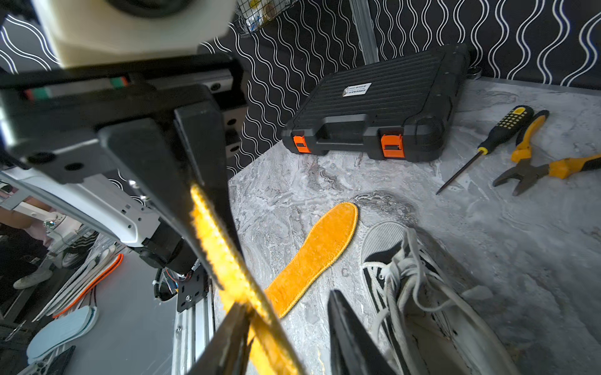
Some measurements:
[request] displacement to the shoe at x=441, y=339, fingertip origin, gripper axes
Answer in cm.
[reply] 16.1 centimeters right, 15.3 centimeters down, 7.1 centimeters forward.
